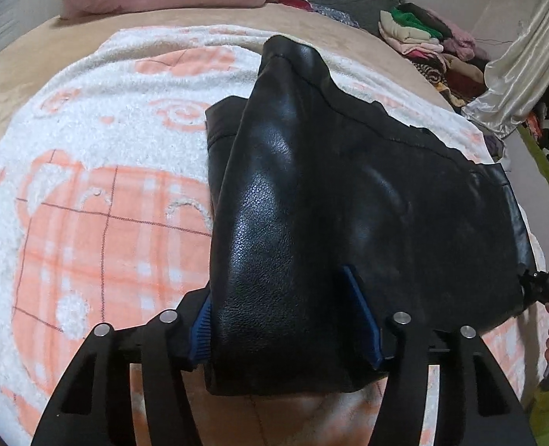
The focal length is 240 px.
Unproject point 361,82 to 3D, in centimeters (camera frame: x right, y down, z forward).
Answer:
(16.9, -27.6, 38.7)

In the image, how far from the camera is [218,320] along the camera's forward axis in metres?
0.08

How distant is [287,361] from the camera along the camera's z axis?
0.269ft

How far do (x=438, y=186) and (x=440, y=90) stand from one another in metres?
1.58

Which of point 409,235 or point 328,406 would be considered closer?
point 328,406

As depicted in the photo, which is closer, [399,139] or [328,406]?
[328,406]

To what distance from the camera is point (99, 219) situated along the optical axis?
0.407ft

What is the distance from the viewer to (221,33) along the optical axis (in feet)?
1.08

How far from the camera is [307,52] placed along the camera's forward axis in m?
0.16

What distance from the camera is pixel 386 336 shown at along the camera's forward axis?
0.07 meters

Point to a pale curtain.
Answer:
[517,70]

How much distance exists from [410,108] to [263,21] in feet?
1.65

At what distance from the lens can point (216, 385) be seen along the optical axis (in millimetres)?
81

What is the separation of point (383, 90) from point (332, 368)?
0.51 m

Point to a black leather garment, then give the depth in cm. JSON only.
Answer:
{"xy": [362, 183], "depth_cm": 15.7}

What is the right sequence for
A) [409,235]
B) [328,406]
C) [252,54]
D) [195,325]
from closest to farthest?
[195,325]
[328,406]
[409,235]
[252,54]

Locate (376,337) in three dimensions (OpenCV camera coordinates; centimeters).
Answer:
(3.2, 3.8, 6.6)

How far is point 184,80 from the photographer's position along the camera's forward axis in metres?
0.22

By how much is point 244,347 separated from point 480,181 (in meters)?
0.34
